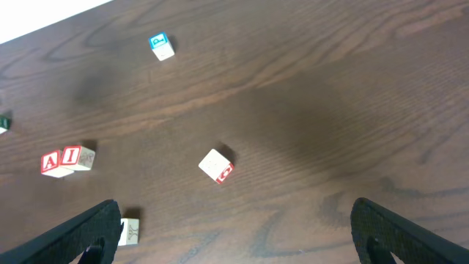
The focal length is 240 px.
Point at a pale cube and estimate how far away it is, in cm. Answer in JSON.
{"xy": [129, 235], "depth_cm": 29.5}
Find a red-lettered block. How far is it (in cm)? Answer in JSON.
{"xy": [51, 169], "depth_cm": 34.5}
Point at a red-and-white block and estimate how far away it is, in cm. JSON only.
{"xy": [215, 165], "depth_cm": 30.0}
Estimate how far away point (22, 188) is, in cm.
37.7
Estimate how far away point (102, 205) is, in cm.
8.8
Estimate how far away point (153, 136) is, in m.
0.369
